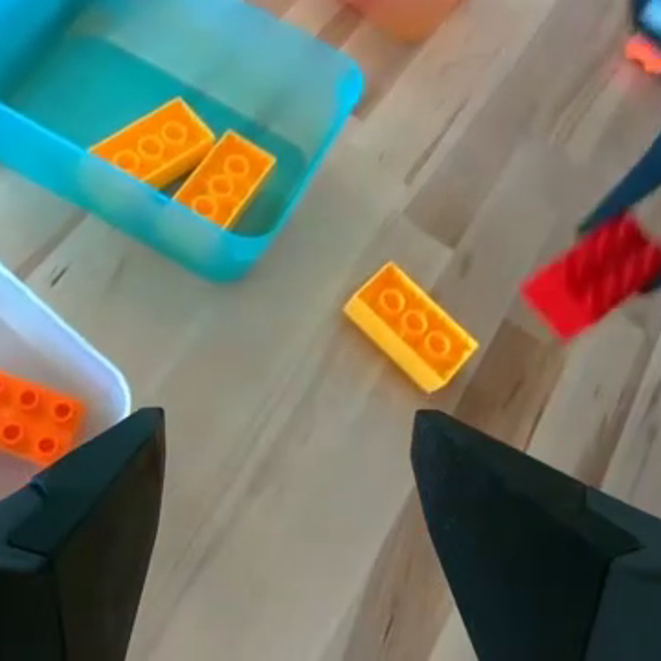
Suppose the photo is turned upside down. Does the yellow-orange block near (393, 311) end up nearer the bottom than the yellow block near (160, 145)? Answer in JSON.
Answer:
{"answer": "no"}
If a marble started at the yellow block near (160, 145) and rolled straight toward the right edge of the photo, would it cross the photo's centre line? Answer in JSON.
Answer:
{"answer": "yes"}
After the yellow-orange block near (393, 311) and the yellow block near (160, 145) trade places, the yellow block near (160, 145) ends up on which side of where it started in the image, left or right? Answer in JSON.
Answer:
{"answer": "right"}
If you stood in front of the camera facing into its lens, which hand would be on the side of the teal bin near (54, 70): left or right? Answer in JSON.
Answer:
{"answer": "right"}
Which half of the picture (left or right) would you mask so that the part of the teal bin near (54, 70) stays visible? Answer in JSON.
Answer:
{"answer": "right"}
